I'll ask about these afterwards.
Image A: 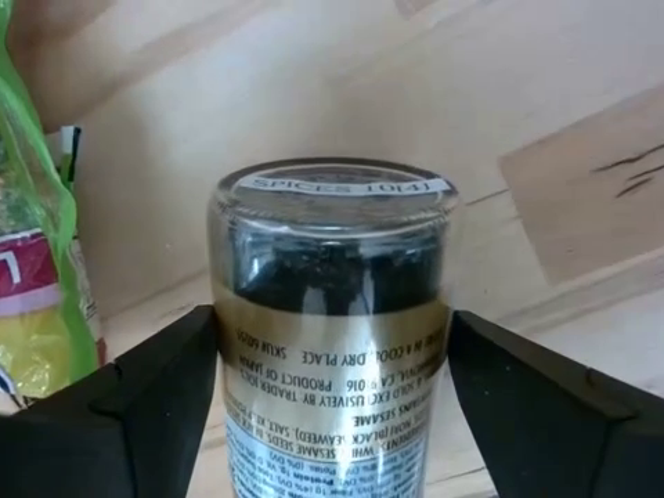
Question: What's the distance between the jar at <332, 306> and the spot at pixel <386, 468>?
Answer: It comes to 4.1 cm.

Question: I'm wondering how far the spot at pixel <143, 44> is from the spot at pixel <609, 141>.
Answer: About 11.9 cm.

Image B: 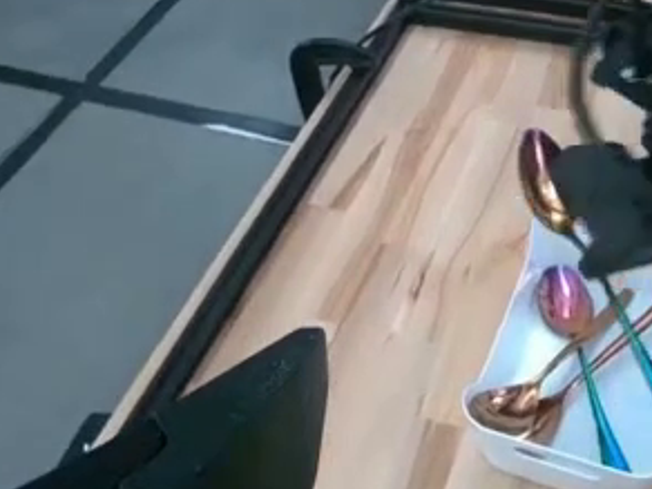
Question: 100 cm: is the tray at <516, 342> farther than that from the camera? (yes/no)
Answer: No

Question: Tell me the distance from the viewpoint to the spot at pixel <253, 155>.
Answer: The depth is 207.8 cm.

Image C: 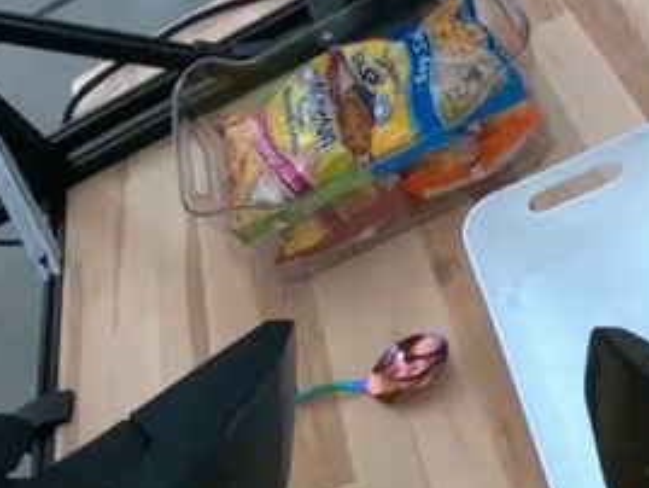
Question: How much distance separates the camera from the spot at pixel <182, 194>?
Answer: Its depth is about 54.4 cm.

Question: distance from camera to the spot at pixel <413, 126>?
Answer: Around 52.4 cm.

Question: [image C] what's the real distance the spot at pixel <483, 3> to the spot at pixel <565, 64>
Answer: That's roughly 8.6 cm.

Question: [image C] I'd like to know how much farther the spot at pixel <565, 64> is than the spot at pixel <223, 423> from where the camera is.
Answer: The spot at pixel <565, 64> is farther by 51.1 cm.

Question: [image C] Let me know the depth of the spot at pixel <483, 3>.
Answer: Roughly 54.9 cm.

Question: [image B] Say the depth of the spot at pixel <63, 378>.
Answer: It's about 174.9 cm away.

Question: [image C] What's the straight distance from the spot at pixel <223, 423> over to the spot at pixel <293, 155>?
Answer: Looks like 46.3 cm.

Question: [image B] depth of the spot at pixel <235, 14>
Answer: That's 255.6 cm.

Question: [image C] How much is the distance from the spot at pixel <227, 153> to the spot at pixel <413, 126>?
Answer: Approximately 14.1 cm.

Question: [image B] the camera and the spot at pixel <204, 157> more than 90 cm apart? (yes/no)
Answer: Yes

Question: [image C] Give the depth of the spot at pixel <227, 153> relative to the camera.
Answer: It's 57.6 cm away.

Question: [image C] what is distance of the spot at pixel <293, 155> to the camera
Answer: 53.2 cm, roughly.

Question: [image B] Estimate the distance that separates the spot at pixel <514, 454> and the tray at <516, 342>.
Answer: About 11.2 cm, straight-line.

